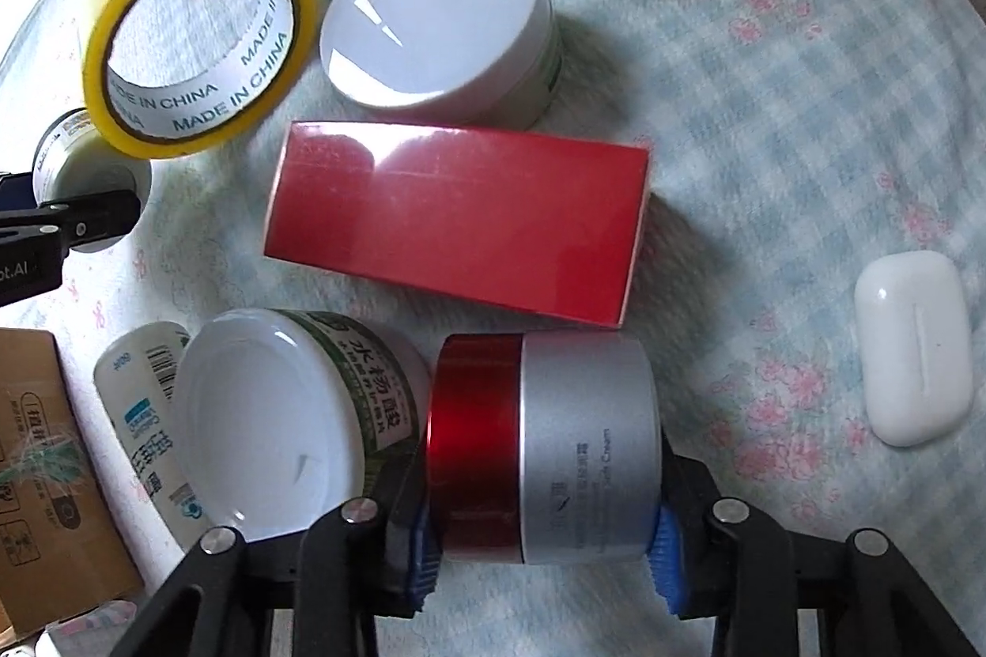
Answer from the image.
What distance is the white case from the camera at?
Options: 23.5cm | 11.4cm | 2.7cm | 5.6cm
11.4cm

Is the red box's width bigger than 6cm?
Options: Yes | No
No

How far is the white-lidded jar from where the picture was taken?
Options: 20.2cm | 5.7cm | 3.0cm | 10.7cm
10.7cm

